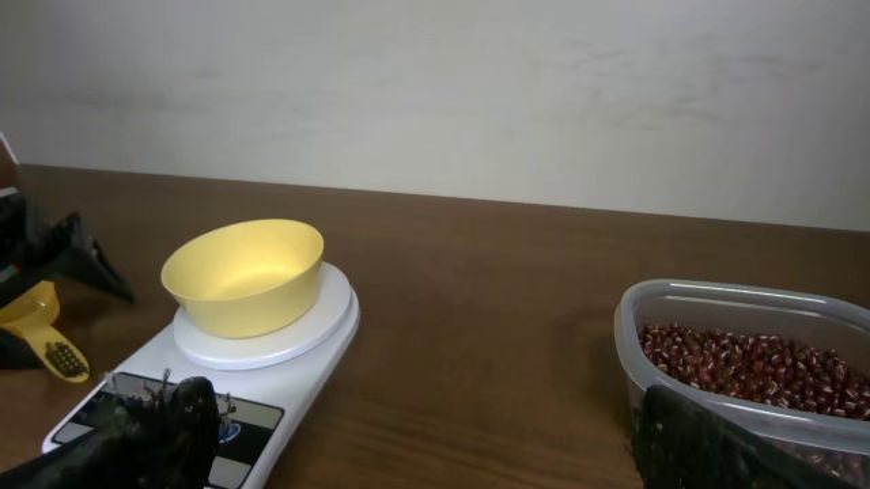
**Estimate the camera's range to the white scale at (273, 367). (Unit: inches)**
12.5

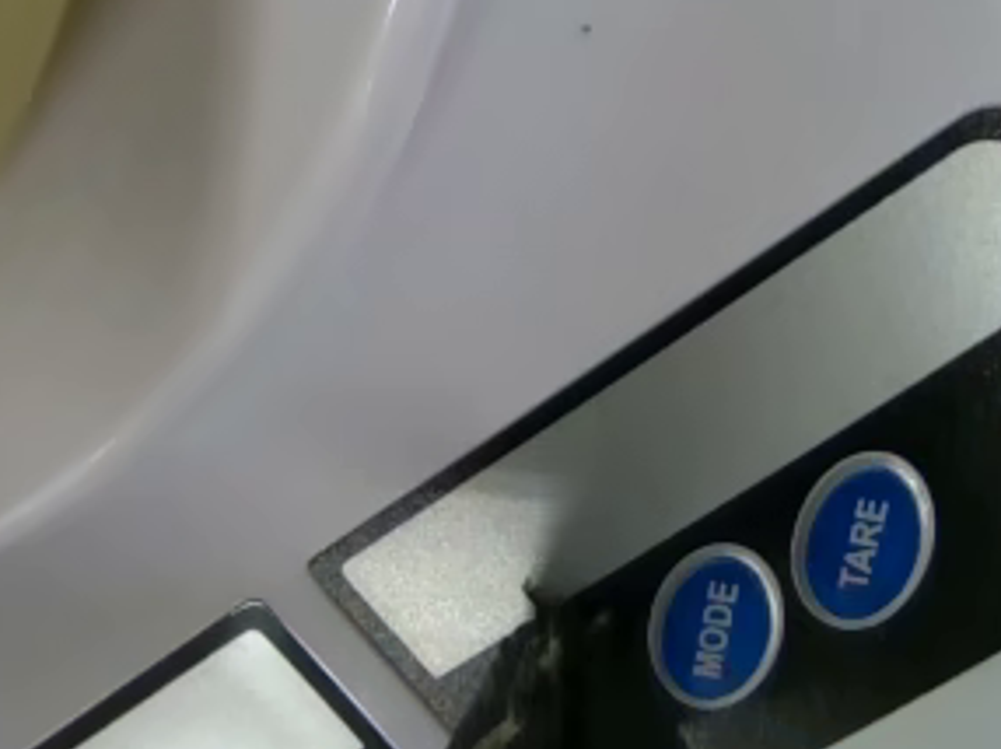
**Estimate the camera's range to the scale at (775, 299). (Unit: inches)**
3.4

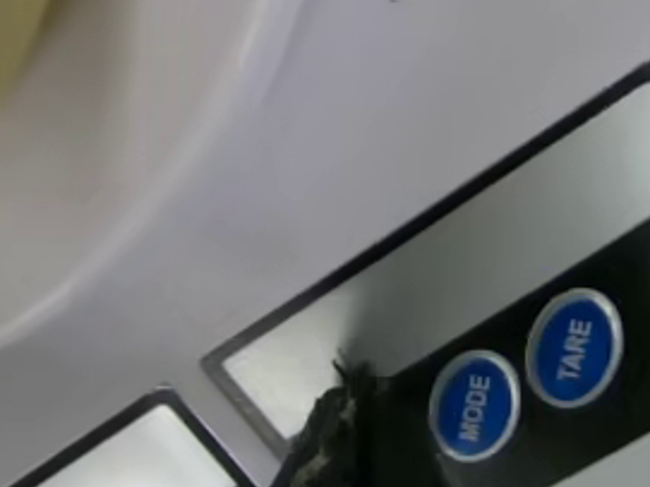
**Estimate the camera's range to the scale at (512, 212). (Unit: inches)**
3.5

